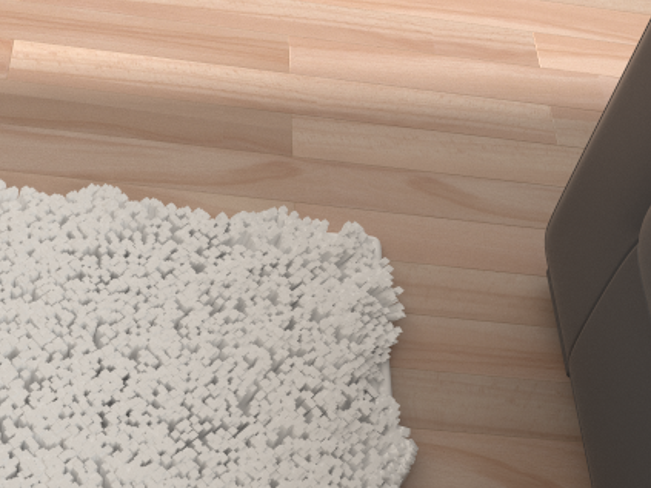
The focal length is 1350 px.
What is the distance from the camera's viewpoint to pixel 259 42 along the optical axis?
2.08m

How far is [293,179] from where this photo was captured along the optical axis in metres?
1.92

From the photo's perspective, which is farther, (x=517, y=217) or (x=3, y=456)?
(x=517, y=217)

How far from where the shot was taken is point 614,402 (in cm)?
157

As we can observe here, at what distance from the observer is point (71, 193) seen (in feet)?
5.85

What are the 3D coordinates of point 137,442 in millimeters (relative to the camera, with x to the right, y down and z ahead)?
(-213, 222, 1573)

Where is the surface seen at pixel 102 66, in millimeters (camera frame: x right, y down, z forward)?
(-329, -260, 1974)

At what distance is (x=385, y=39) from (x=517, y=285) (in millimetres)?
492

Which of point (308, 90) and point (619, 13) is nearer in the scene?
point (308, 90)

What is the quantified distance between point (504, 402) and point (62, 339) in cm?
56

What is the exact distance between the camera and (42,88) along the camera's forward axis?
1923 millimetres

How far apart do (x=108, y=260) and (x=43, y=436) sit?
254mm

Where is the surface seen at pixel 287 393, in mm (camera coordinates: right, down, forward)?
(-46, 176, 1657)

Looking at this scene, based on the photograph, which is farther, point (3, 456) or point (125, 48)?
point (125, 48)

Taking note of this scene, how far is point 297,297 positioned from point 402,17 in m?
0.64

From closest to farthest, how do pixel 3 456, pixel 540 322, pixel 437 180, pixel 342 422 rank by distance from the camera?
pixel 3 456 < pixel 342 422 < pixel 540 322 < pixel 437 180

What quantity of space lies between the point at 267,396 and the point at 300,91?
0.56m

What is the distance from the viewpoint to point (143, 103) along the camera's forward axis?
6.38 ft

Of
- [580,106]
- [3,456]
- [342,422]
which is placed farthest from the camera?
[580,106]

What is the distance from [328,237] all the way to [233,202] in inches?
5.7

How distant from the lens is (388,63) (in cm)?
211

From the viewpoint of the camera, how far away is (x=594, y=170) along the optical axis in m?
1.67

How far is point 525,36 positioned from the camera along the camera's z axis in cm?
222
